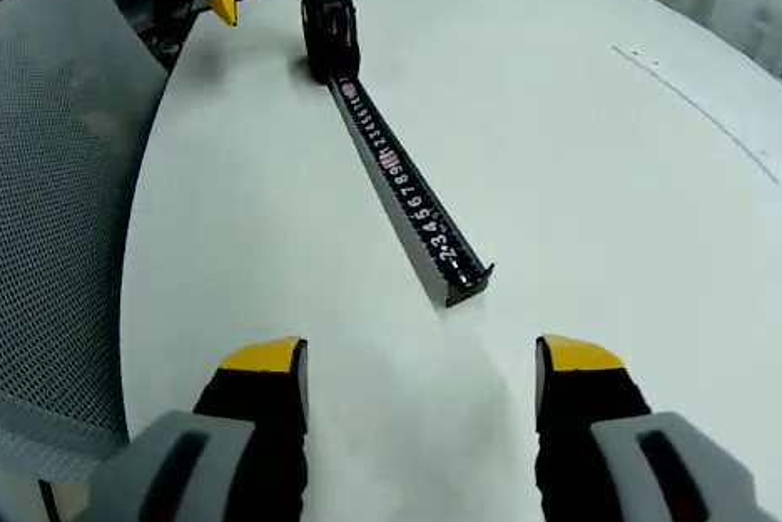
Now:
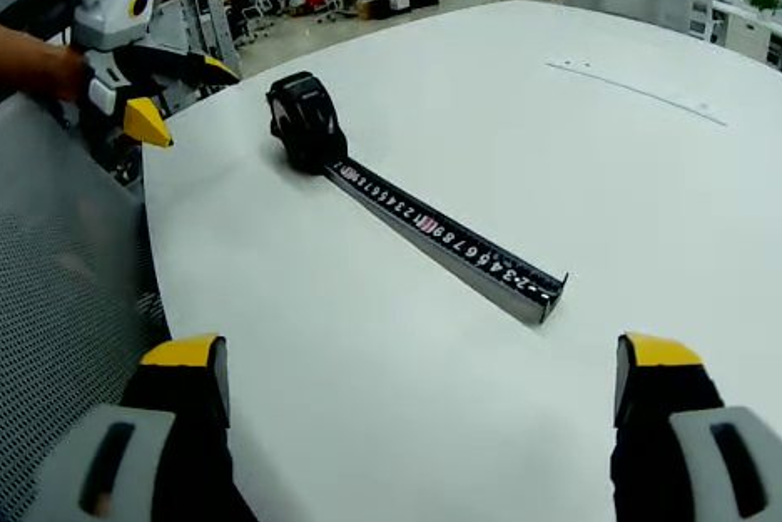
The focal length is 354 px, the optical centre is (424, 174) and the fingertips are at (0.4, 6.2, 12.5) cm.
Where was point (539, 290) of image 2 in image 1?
[459, 270]
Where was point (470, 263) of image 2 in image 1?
[406, 212]
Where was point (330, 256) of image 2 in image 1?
[290, 162]
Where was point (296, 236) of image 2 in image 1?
[273, 134]
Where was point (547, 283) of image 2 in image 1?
[471, 266]
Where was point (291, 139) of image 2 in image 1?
[310, 44]
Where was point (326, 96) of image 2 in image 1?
[351, 10]
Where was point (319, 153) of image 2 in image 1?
[331, 63]
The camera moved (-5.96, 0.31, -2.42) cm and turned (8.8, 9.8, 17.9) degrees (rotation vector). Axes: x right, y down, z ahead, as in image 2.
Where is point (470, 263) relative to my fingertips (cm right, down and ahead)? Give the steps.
In image 1: (406, 212)
Lens distortion: small
With the camera's turn undone = (406, 212) rotated by (-8.8, -9.8, -17.9) degrees = (366, 283)
Shift in x = 366 − 470 = -104 px
Pixels from centre = 366 − 424 = -58 px
Depth = (focal length × move right − pixels from centre × move ahead) / shift = (354 × (-5.96) − (-58) × (-2.42)) / (-104) = (-2109.84 − 140.36) / (-104) = -2250.2 / (-104) = 21.6 cm
Right of the camera ≈ 2.9 cm
Down from the camera ≈ 5.6 cm
From the fingertips = (right, down, depth) − fingertips = (2.9, 5.6, 21.6) − (0.4, 6.2, 12.5) = (2.5, -0.6, 9.1) cm
Would the fingertips close on that exact spot? no
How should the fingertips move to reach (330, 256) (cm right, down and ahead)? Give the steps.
In image 1: (290, 162)
Lens distortion: small
With the camera's turn undone = (290, 162) rotated by (-8.8, -9.8, -17.9) degrees = (225, 274)
Shift in x = 225 − 330 = -105 px
Pixels from centre = 225 − 424 = -199 px
Depth = (focal length × move right − pixels from centre × move ahead) / shift = (354 × (-5.96) − (-199) × (-2.42)) / (-105) = (-2109.84 − 481.58) / (-105) = -2591.42 / (-105) = 24.7 cm
Right of the camera ≈ -6.9 cm
Down from the camera ≈ 6.0 cm
From the fingertips = (right, down, depth) − fingertips = (-6.9, 6.0, 24.7) − (0.4, 6.2, 12.5) = (-7.3, -0.2, 12.2) cm
Would the fingertips close on that exact spot? no
